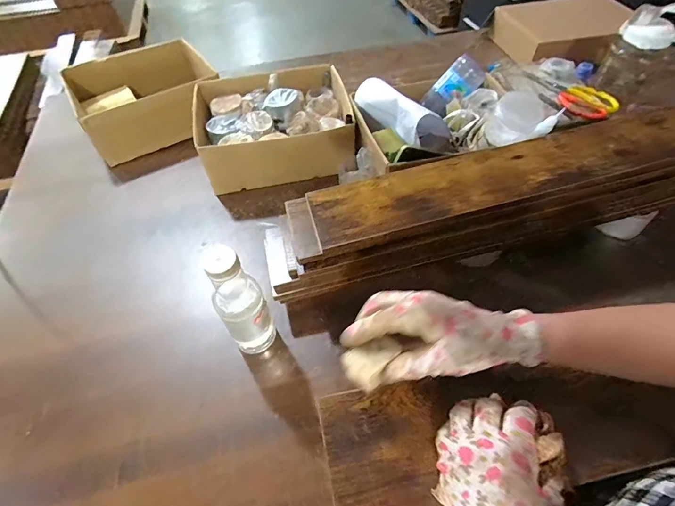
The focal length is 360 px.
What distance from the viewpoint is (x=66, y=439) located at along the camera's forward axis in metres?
0.495

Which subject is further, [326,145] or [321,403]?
[326,145]

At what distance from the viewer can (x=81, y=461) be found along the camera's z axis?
47.9 centimetres

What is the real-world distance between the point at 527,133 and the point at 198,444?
2.335ft

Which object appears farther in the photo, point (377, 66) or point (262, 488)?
point (377, 66)

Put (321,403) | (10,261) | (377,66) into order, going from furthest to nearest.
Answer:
(377,66)
(10,261)
(321,403)

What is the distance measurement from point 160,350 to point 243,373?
14.5 cm

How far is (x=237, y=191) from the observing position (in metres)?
0.764

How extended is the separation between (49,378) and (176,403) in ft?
0.676

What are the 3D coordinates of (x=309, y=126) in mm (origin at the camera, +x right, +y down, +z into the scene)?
(-55, -252, 724)

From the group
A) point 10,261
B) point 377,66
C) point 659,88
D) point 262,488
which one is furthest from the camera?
point 377,66

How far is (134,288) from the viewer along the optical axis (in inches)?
25.81

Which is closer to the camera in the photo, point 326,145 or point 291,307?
point 291,307

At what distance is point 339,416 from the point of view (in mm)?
354

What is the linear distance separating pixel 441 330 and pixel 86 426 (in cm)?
51.4

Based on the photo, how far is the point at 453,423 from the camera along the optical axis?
1.035 feet

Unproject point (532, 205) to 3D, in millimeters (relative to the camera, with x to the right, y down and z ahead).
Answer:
(286, -70, 532)

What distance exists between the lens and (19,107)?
6.144 ft

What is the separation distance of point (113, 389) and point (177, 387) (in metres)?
0.098

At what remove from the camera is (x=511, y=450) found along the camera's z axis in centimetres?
27.7

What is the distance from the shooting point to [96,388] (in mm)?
541

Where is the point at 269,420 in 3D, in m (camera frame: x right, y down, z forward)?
(-0.094, 0.232, 0.501)

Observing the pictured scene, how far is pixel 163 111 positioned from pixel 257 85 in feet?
0.712
